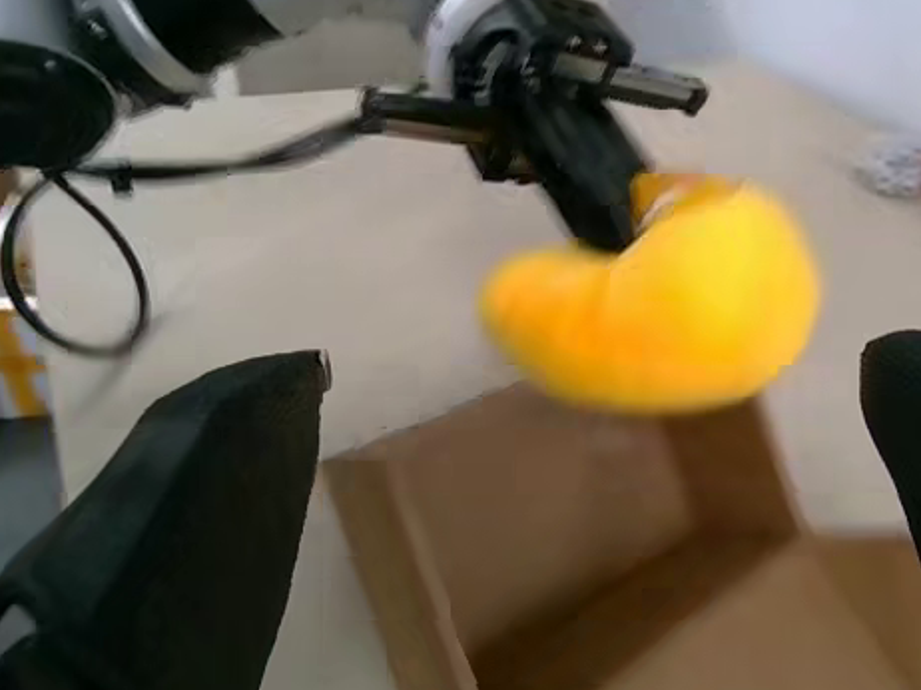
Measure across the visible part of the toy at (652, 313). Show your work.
True size ≈ 7.1 cm
Edge pixels: (541, 386), (794, 222)
Size in the image = √((794 - 541)² + (386 - 222)²) = 302 px
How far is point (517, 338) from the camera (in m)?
0.188
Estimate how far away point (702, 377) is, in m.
0.169
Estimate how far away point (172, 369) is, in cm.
37.9
